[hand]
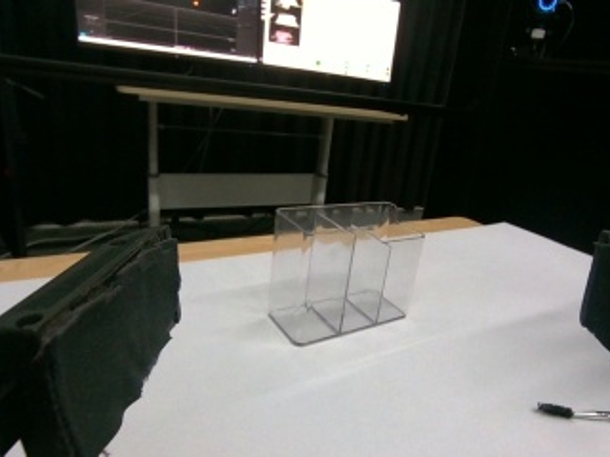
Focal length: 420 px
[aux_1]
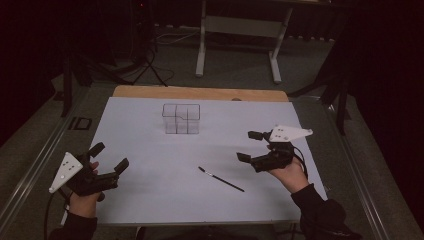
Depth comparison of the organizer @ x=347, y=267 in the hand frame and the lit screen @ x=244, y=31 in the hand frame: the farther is the lit screen.
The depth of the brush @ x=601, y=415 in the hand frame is 30.9 centimeters.
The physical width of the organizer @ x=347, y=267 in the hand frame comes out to 13.3 centimeters.
